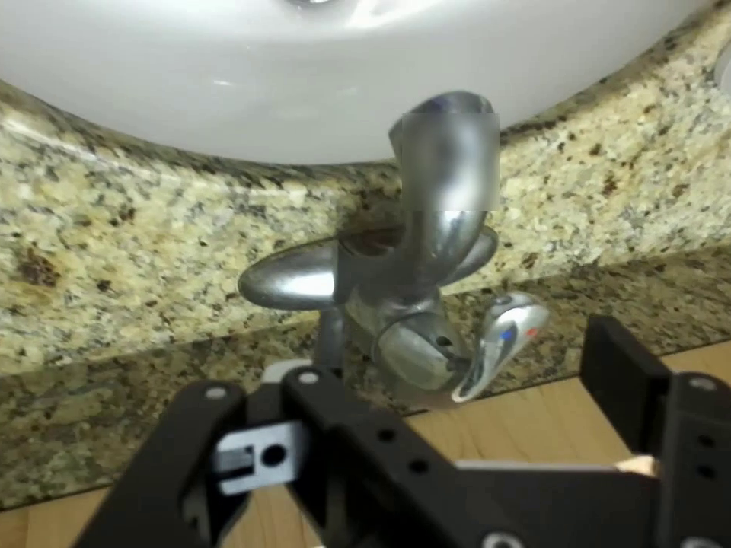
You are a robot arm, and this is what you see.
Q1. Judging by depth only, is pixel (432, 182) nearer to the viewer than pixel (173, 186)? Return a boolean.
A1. True

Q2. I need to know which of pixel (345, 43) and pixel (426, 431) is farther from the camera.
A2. Pixel (426, 431)

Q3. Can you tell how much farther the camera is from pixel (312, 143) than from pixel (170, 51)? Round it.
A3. 0.05 metres

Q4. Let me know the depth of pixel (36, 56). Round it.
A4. 0.22 metres

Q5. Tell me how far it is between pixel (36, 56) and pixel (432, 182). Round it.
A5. 0.16 metres

